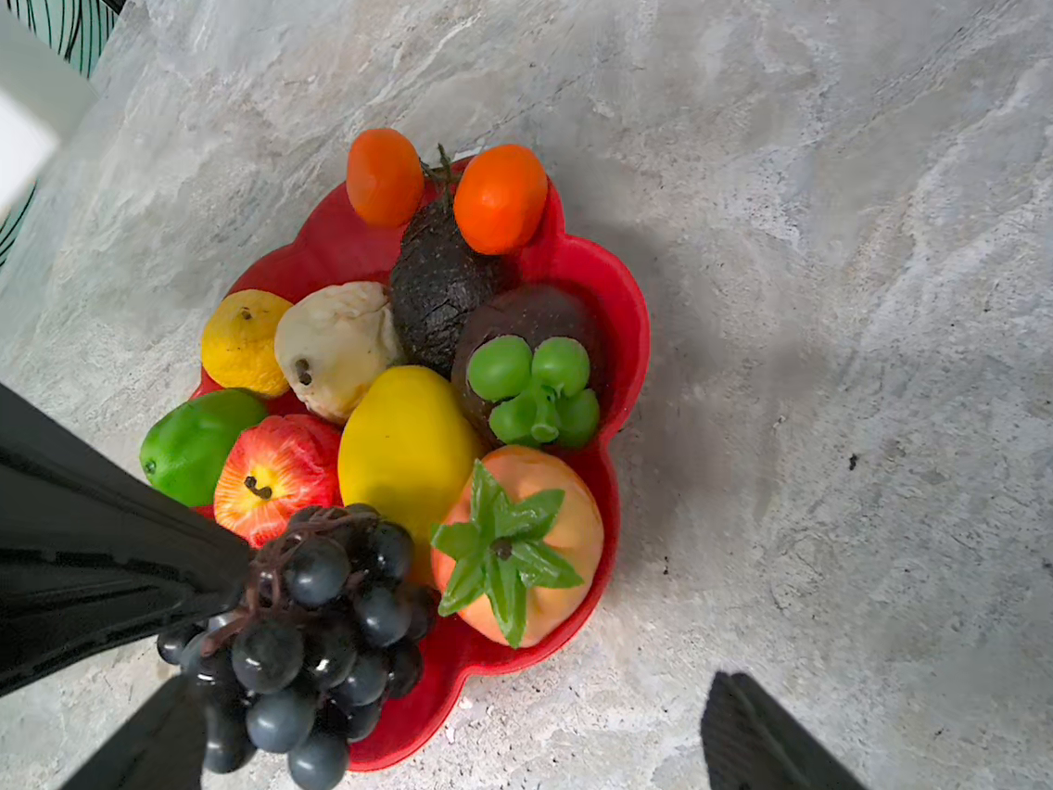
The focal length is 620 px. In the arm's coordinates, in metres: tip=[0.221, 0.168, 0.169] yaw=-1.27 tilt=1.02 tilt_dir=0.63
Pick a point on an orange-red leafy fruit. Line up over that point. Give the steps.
Orange-red leafy fruit: pixel (518, 544)
Going straight down, the gripper lands at: (661, 707)
Gap right in the picture ~ -0.021 m
Gap up in the picture ~ 0.041 m
Picture right, in the arm's axes = (cos(yaw), sin(yaw)) = (cos(-1.27), sin(-1.27)) = (0.296, -0.955)
Picture up, in the arm's axes = (-sin(yaw), cos(yaw)) = (0.955, 0.296)
Move = gap right * picture right + gap up * picture up = -0.021 * (0.296, -0.955) + 0.041 * (0.955, 0.296) = (0.033, 0.032) m
New position = tip + move = (0.221, 0.168) + (0.033, 0.032) = (0.254, 0.200) m
Length of the move = sqrt(0.033**2 + 0.032**2) = 0.046 m
Lined up before the move (within 0.02 m)? 0.046 >= 0.02, so no
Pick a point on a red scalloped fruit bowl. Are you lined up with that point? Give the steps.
Red scalloped fruit bowl: pixel (619, 286)
Going straight down, the gripper lands at: (661, 707)
Gap right in the picture ~ 0.013 m (as if seen from straight overhead; perspective puts the point's pixel left of the landing spot)
Gap up in the picture ~ 0.137 m
Picture right, in the arm's axes = (cos(yaw), sin(yaw)) = (cos(-1.27), sin(-1.27)) = (0.296, -0.955)
Picture up, in the arm's axes = (-sin(yaw), cos(yaw)) = (0.955, 0.296)
Move = gap right * picture right + gap up * picture up = 0.013 * (0.296, -0.955) + 0.137 * (0.955, 0.296) = (0.135, 0.028) m
New position = tip + move = (0.221, 0.168) + (0.135, 0.028) = (0.356, 0.196) m
Length of the move = sqrt(0.135**2 + 0.028**2) = 0.138 m
Lined up (within 0.02 m)? 0.138 >= 0.02, so no
